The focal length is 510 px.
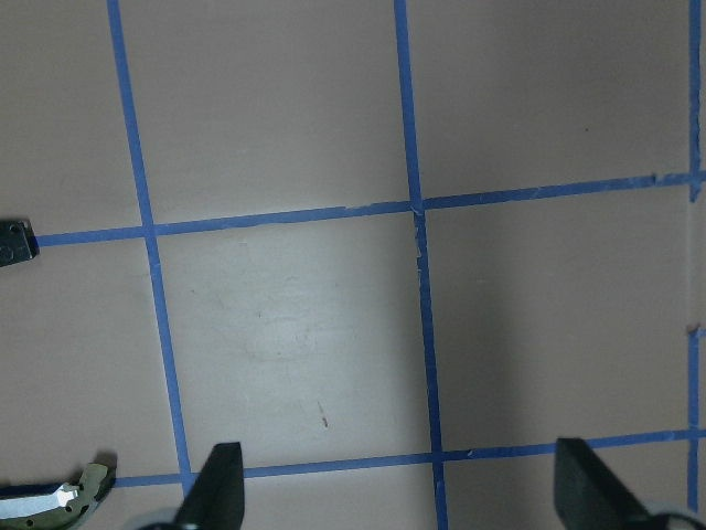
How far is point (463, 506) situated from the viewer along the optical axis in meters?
0.492

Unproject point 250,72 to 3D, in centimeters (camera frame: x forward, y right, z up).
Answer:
(43.5, -8.9, 16.6)

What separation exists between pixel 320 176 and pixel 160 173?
140mm

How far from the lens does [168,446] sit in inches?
19.17

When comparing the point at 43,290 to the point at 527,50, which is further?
the point at 43,290

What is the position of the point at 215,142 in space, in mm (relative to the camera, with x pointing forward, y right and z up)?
(444, -122, 108)

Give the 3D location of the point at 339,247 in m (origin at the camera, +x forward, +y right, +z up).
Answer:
(0.456, -0.015, 0.017)

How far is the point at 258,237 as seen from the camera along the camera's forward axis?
1.497ft

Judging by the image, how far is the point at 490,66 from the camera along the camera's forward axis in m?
0.432

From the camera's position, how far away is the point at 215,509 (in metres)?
0.118

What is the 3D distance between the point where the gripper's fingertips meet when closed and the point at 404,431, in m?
0.337

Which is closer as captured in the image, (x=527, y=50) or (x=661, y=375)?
(x=527, y=50)

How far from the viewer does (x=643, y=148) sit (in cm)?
43.9

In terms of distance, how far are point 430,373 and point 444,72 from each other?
266 millimetres

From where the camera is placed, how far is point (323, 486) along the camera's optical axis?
491mm

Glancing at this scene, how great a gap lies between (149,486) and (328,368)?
0.693ft

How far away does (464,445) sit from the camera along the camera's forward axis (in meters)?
0.483

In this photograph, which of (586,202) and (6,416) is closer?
(586,202)

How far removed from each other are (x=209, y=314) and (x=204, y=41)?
0.236 m

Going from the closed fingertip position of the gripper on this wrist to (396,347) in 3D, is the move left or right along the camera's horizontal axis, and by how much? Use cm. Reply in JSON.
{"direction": "right", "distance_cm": 2.5}

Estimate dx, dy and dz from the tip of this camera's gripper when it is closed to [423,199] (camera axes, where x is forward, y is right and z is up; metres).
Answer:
(0.289, 0.046, 0.117)

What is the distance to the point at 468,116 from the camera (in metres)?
0.438

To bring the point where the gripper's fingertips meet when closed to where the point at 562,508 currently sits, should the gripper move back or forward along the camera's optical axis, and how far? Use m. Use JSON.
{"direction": "back", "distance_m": 0.021}

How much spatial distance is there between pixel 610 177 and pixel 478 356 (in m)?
0.195

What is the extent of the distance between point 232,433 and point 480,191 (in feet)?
1.049
